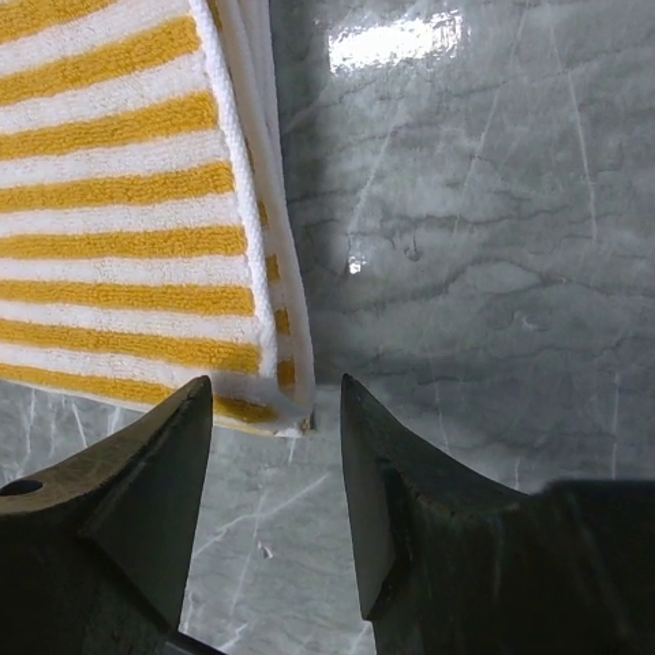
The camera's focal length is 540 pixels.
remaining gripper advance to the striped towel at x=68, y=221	2 in
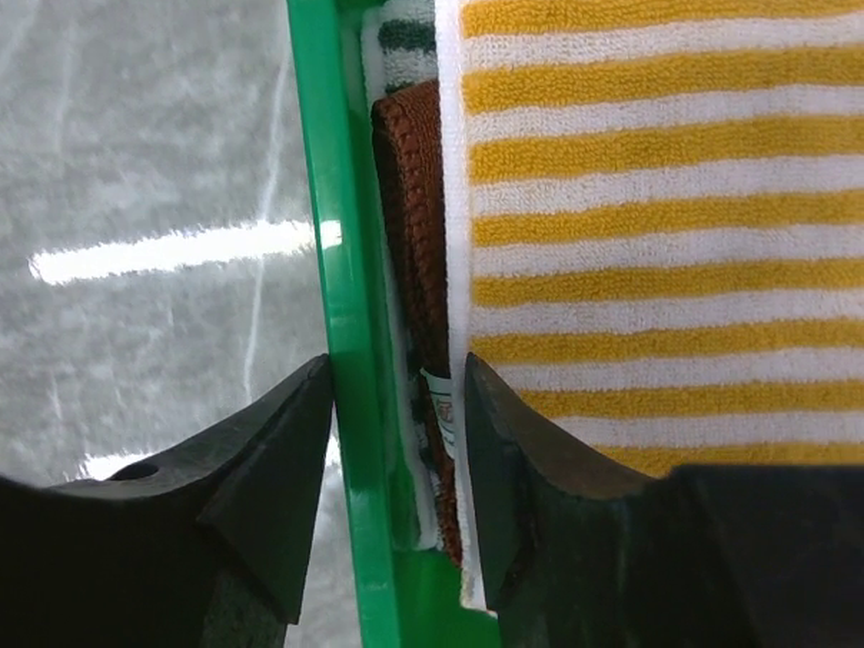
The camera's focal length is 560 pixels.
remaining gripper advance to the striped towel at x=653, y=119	2 in
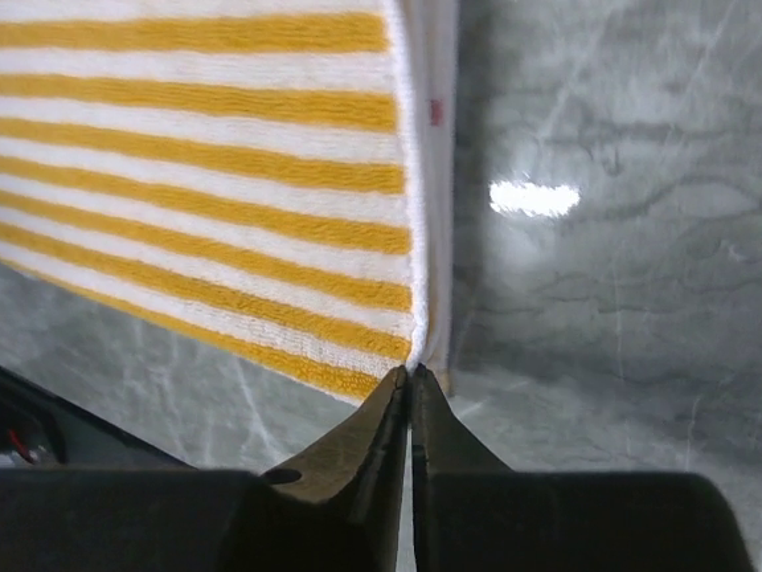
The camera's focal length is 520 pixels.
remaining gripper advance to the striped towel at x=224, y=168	3 in
